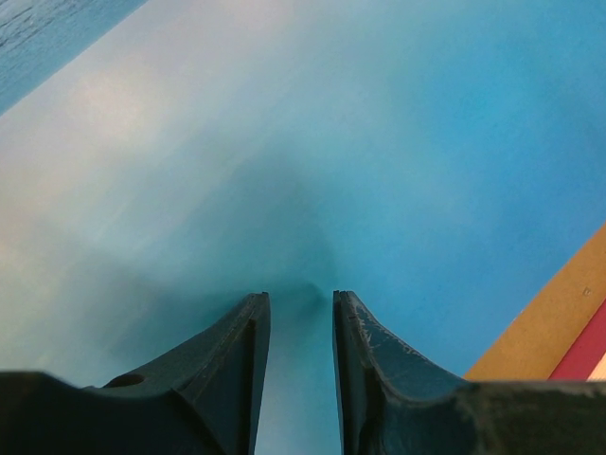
Operator: Which direction, left or right, aligns the end effector with the brown backing board located at (525, 354)?
A: right
B: left
Robot: A
Operator: If we only count the gripper's forward direction, how far is the brown backing board located at (525, 354) from the fingertips?
Robot: 0.8 cm
